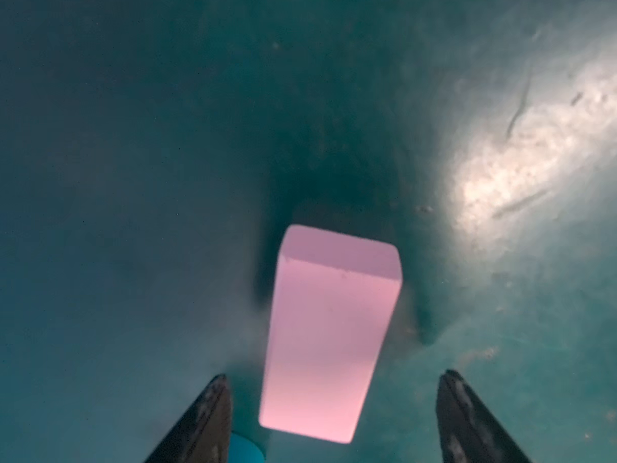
Depth estimate for the pink bar, please. A rough figure will do. -> 79 millimeters
The pink bar: how wide? A rough figure will do. -> 28 millimeters
